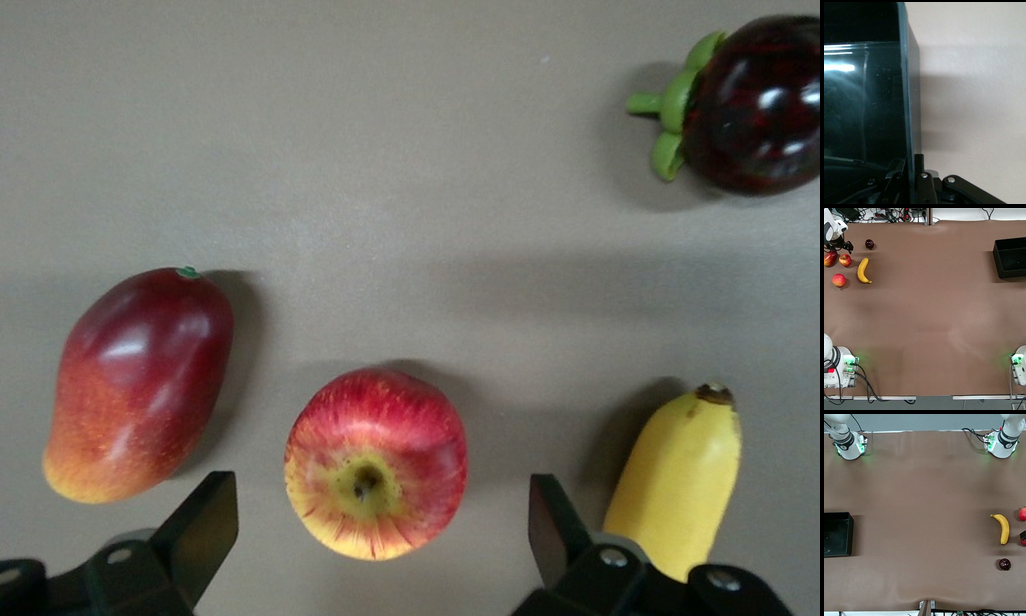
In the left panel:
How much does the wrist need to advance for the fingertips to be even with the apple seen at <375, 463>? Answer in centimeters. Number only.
1.8

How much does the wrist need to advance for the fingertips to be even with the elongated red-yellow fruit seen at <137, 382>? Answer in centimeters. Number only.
3.7

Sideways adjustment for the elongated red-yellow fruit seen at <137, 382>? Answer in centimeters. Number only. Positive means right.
-10.1

